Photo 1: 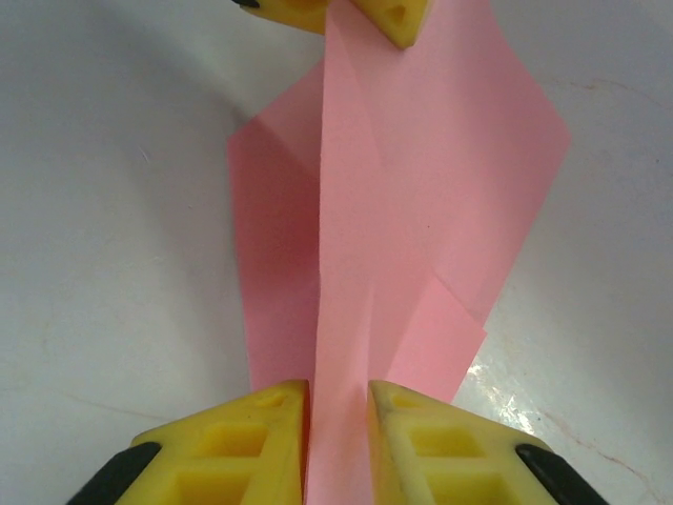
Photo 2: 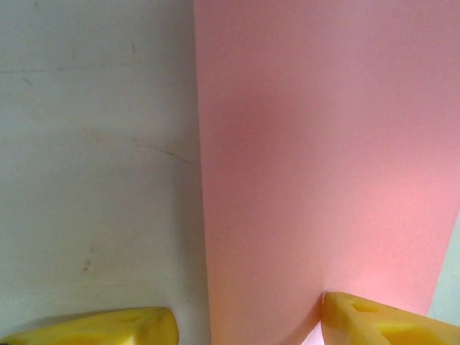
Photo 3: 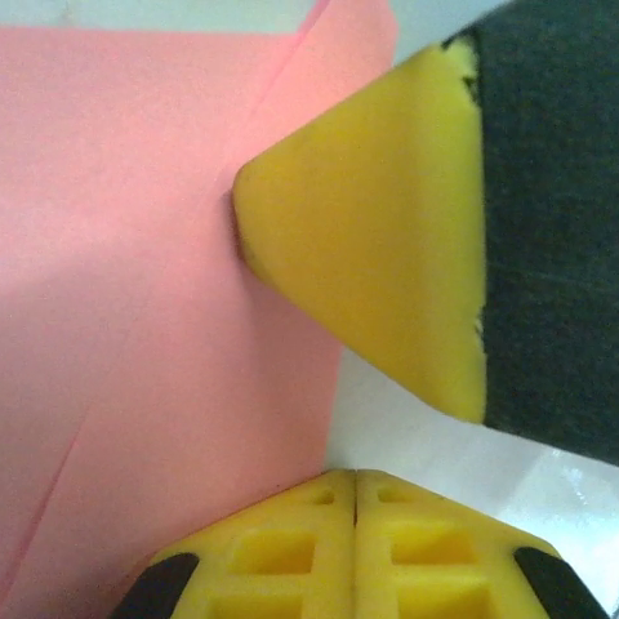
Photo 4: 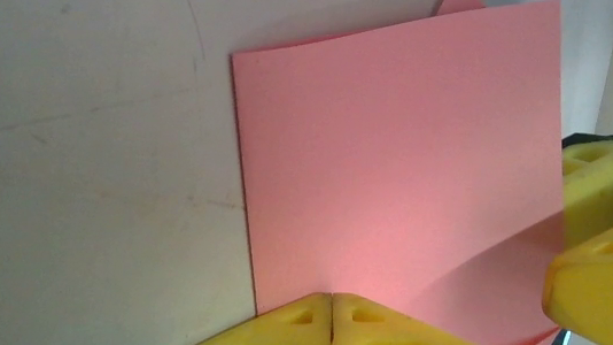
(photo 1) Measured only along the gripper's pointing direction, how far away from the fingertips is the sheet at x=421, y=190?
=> The along-axis distance from the fingertips to the sheet at x=421, y=190 works out to 6.4 centimeters.
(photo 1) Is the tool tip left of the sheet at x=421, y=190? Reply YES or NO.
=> YES
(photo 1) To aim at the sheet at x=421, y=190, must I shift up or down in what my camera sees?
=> In my own camera frame, to point at the sheet at x=421, y=190 I have to go up.
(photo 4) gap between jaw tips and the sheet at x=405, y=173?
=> The distance separating the sheet at x=405, y=173 from the fingertips is 3.4 centimeters.
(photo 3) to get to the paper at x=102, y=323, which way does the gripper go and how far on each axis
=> The displacement from the fingertips to the paper at x=102, y=323 in the end-effector frame is 3.2 centimeters to the left, 4.3 centimeters up and 1.4 centimeters back.
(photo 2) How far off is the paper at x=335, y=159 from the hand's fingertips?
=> The distance separating the paper at x=335, y=159 from the fingertips is 5.2 centimeters.
